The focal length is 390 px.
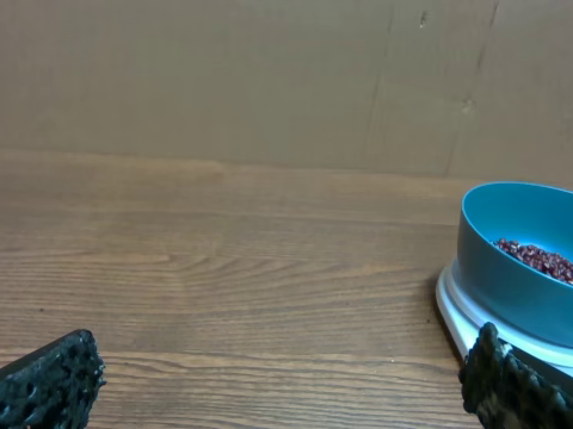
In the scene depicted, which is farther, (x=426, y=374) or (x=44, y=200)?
(x=44, y=200)

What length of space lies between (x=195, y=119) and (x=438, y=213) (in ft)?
1.236

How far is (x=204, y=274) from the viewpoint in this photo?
373mm

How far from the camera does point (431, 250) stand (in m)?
0.442

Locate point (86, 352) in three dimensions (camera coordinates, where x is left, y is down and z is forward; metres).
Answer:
(0.047, 0.032, 0.091)

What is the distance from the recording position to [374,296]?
0.366m

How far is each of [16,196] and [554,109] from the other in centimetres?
77.0

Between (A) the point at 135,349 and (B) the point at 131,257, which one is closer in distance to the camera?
(A) the point at 135,349

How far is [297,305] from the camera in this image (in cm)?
34.6

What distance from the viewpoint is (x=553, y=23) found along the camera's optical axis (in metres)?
0.536

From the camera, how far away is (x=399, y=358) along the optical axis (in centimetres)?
30.5

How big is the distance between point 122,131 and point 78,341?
56.3 cm

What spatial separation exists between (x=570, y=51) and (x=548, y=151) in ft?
0.508

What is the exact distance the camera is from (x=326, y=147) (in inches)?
24.14

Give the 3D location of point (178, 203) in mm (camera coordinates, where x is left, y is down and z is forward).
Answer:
(135, -14, 486)

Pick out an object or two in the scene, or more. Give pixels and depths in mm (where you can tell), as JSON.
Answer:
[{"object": "brown cardboard wall", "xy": [266, 72], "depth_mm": 556}, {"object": "white scale", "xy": [468, 328], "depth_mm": 307}, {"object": "bright blue bowl", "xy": [552, 268]}]

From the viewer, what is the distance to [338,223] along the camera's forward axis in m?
0.478

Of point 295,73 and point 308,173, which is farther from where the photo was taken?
point 308,173
